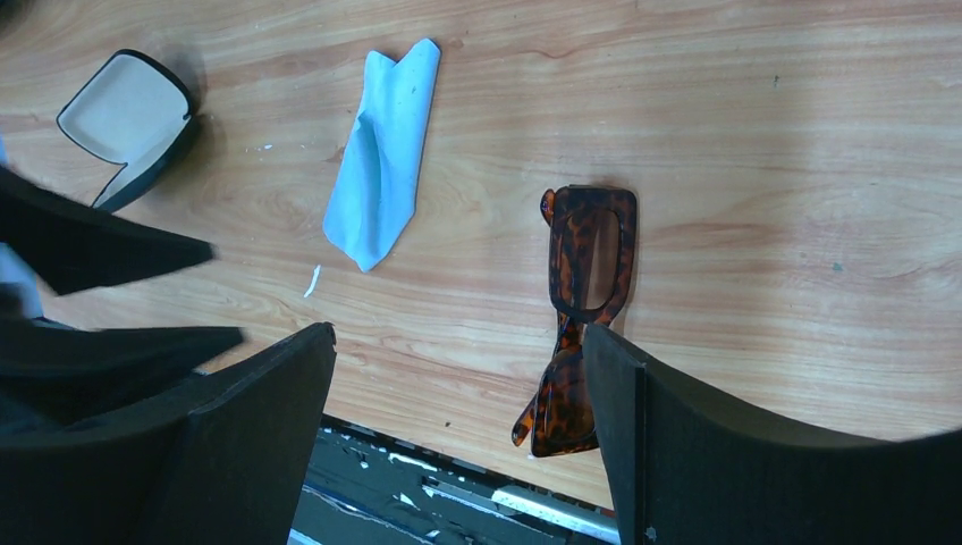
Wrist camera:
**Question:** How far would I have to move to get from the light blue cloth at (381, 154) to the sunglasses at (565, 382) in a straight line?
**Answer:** I get 17.8 centimeters.

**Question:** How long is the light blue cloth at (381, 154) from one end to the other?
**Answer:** I'd put the light blue cloth at (381, 154) at 14.6 centimeters.

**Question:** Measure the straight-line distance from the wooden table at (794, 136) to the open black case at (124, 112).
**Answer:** ~51.1 centimeters

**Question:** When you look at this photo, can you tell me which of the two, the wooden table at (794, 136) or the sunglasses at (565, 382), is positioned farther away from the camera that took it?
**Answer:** Farther: the sunglasses

